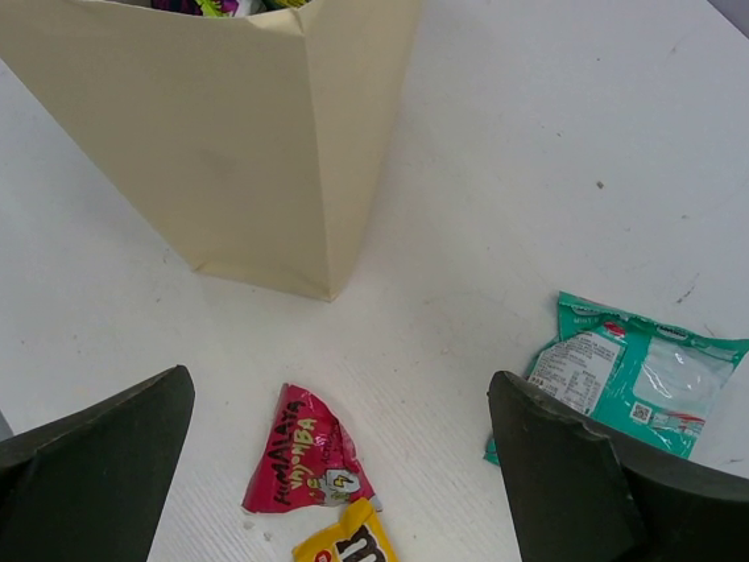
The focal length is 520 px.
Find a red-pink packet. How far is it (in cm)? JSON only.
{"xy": [310, 467], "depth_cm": 33.8}
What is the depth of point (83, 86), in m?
0.189
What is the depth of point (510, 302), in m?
0.401
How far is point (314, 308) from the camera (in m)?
0.394
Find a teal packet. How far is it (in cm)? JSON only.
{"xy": [644, 376], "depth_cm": 36.3}
